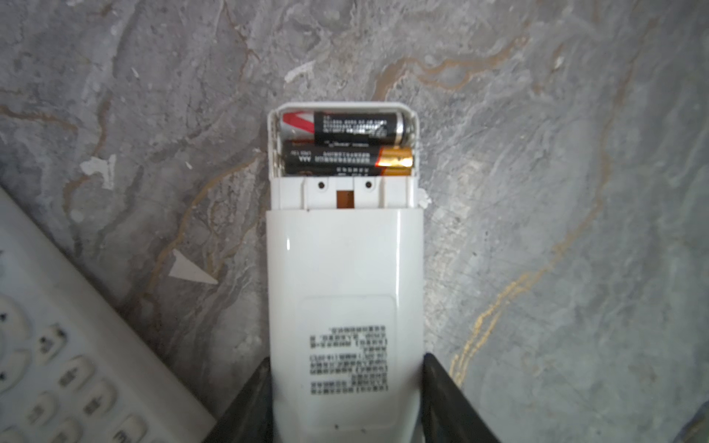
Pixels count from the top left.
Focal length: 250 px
the white remote control @ 345,268 distance from lens (mm): 79
spatial distance the white remote control @ 345,268 to point 327,408 (mm): 42
camera-to-point 327,408 distance (mm): 79
point 128,140 depth estimate (mm): 95
depth of point 301,209 (mm): 79
point 263,60 z distance from camera (mm): 95
sensor-to-point 524,122 distance (mm): 99
